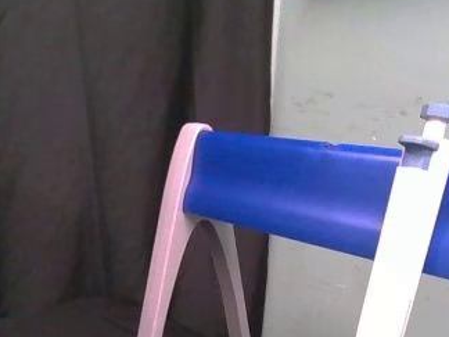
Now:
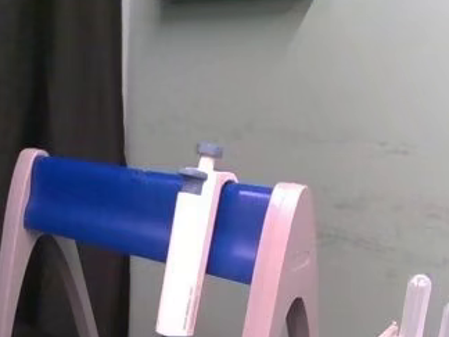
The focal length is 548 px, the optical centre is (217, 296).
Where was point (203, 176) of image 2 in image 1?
[433, 146]
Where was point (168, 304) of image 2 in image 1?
[375, 309]
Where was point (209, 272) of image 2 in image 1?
[427, 270]
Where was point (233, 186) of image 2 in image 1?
out of view
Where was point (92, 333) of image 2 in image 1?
[243, 332]
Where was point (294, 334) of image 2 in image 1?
out of view
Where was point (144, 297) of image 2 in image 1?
[282, 291]
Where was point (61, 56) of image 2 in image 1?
[210, 30]
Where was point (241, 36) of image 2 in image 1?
out of view
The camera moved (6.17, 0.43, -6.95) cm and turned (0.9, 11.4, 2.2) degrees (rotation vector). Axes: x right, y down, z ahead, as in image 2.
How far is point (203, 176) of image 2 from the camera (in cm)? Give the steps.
Match in image 1: (433, 146)
Lens distortion: small
With the camera's turn undone = (433, 146) rotated by (-0.9, -11.4, -2.2) degrees = (309, 157)
Shift in x = 309 - 203 = 106 px
Pixels from centre = 309 - 217 = 92 px
Depth = (focal length * move right - pixels from centre * move ahead) / shift = (548 * 6.17 - 92 * (-6.95)) / 106 = (3381.16 - (-639.4)) / 106 = 4020.56 / 106 = 37.9 cm
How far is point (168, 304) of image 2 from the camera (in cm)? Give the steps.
Match in image 1: (375, 309)
Lens distortion: small
With the camera's turn undone = (375, 309) rotated by (-0.9, -11.4, -2.2) degrees = (262, 313)
Shift in x = 262 - 168 = 94 px
Pixels from centre = 262 - 217 = 45 px
Depth = (focal length * move right - pixels from centre * move ahead) / shift = (548 * 6.17 - 45 * (-6.95)) / 94 = (3381.16 - (-312.75)) / 94 = 3693.91 / 94 = 39.3 cm
